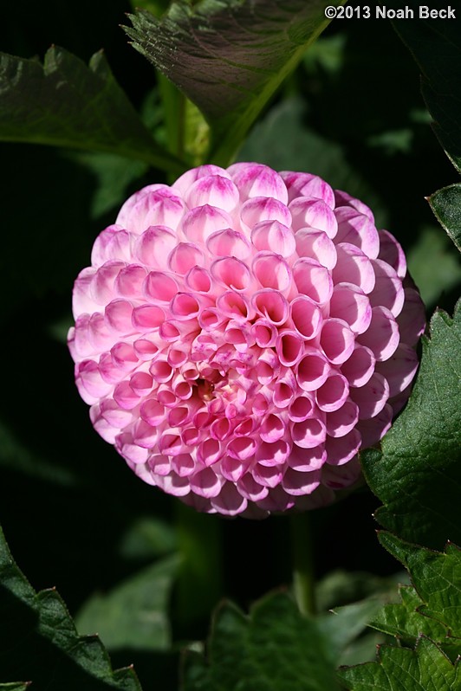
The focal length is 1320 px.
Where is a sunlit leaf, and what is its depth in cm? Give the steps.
Pixel: (425, 447)
Opposite edges: (410, 540), (458, 303)
Span in pixels = √((458 − 410)² + (540 − 303)²) = 242 px
Actual span ≈ 4.1 cm
Distance = focal length × actual span ÷ span in pixels = 1320 × 4.1 ÷ 242 = 22.4 cm
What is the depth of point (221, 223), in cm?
22.3
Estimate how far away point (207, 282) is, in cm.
22.4
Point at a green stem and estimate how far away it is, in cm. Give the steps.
Pixel: (302, 562)
Opposite edges: (299, 513), (306, 613)
Span in pixels = √((306 − 299)² + (613 − 513)²) = 100 px
Actual span ≈ 2.2 cm
Distance = focal length × actual span ÷ span in pixels = 1320 × 2.2 ÷ 100 = 29.0 cm
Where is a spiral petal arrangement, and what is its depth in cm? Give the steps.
Pixel: (245, 337)
Opposite edges: (219, 168), (271, 511)
Span in pixels = √((271 − 219)² + (511 − 168)²) = 347 px
Actual span ≈ 5.9 cm
Distance = focal length × actual span ÷ span in pixels = 1320 × 5.9 ÷ 347 = 22.4 cm
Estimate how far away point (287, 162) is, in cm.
32.1
